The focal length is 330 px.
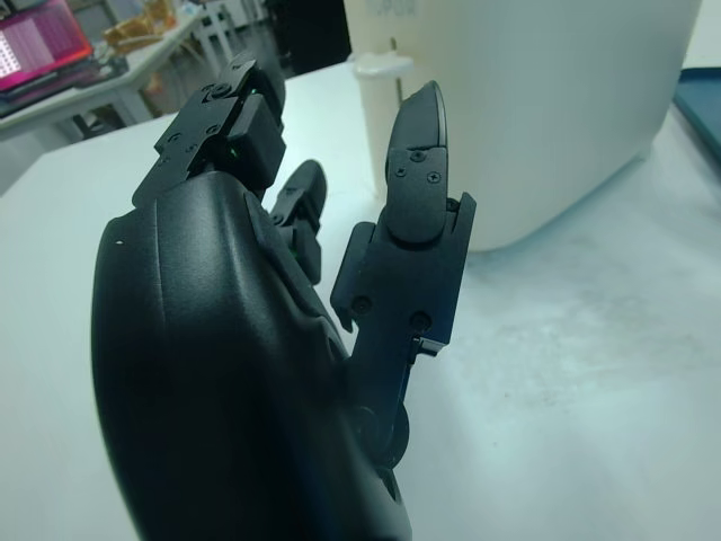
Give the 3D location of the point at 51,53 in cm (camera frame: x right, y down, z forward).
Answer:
(-92.2, -63.9, 99.5)

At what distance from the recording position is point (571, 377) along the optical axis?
177 millimetres

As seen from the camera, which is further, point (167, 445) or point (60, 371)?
point (60, 371)

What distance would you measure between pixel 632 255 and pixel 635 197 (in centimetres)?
6.1

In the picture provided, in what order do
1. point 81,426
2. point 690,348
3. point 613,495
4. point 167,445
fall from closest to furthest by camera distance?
point 167,445 < point 613,495 < point 690,348 < point 81,426

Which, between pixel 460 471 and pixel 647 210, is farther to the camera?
pixel 647 210

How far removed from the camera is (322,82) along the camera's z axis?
54.9 cm

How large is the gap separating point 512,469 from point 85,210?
53.1 cm

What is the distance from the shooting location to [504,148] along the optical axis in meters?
0.173

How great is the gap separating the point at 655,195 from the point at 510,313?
15.5 centimetres

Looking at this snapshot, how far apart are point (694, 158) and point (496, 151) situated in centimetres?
22.0

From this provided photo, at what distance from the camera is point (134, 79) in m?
0.871

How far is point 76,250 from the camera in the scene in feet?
1.218

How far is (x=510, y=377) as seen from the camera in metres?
0.183

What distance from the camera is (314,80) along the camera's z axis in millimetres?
566

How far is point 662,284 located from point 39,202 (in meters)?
0.709

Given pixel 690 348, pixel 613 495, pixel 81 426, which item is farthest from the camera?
pixel 81 426

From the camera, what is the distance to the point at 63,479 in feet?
0.652

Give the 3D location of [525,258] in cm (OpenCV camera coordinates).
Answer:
(12.1, -0.2, 23.2)

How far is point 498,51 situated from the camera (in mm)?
143

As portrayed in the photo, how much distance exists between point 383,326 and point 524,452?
139 millimetres

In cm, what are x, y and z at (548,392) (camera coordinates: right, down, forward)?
(10.2, 6.8, 17.4)
